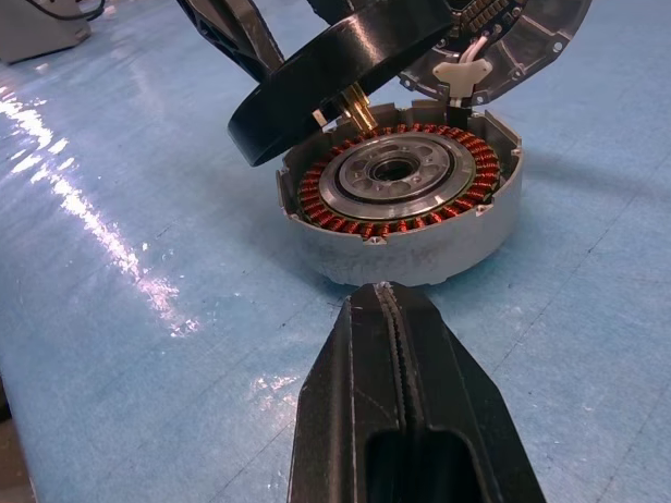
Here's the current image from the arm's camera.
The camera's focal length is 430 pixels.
<question>What's the camera's distance to pixel (462, 370)?
Options: 1 cm | 15 cm | 7 cm | 3 cm</question>
<answer>7 cm</answer>
<question>Which is closest to the camera between pixel (85, 83) and the motor housing @ (407, 210)?
Options: the motor housing @ (407, 210) | pixel (85, 83)</question>
<answer>the motor housing @ (407, 210)</answer>
<question>distance camera pixel (185, 458)
Options: 7 cm | 14 cm</question>
<answer>14 cm</answer>
<question>For pixel (131, 292) and pixel (540, 351), whose distance to the camera is larger?
Options: pixel (540, 351) | pixel (131, 292)</question>
<answer>pixel (131, 292)</answer>
<question>Give the depth of pixel (666, 278) relative to the camera.
Options: 2 cm | 15 cm | 8 cm | 4 cm</question>
<answer>15 cm</answer>
<question>How far are pixel (85, 83) and the motor housing @ (407, 210) from each other?
Options: 73 cm | 48 cm</question>
<answer>48 cm</answer>
<question>how far between pixel (614, 345) and pixel (185, 458)
Options: 3 cm | 14 cm | 30 cm | 7 cm</question>
<answer>14 cm</answer>
<question>Is pixel (614, 345) less than 18 cm from the camera?
Options: No | Yes</question>
<answer>Yes</answer>
